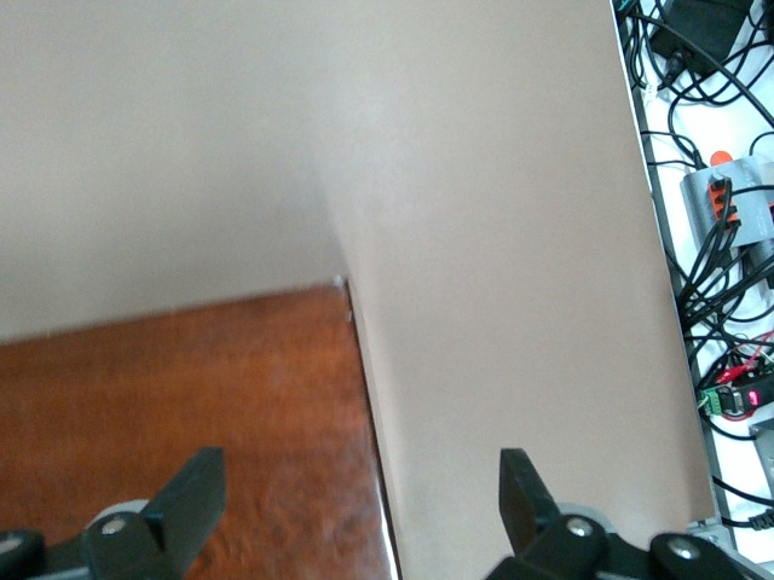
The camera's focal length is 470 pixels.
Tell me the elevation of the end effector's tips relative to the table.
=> The drop is 13.6 centimetres.
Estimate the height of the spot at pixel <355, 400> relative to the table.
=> Its height is 0.0 centimetres.
